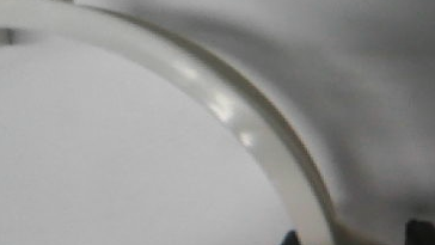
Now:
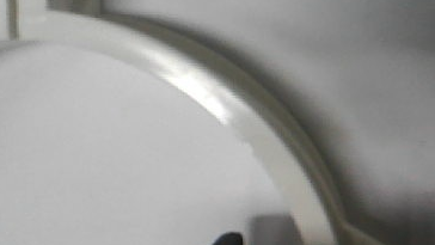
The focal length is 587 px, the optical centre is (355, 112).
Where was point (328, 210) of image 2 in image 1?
moved
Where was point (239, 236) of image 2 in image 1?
on the gripper
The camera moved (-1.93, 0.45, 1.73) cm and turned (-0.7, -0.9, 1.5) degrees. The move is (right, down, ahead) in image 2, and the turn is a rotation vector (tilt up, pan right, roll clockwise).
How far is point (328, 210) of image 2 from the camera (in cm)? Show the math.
Same point in image 1: it moved, so can't triangulate
Depth by eye ≈ 10.7 cm
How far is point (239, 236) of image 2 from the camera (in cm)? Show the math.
Same point in image 1: it moves with the camera, so can't triangulate
Depth by eye ≈ 11.1 cm
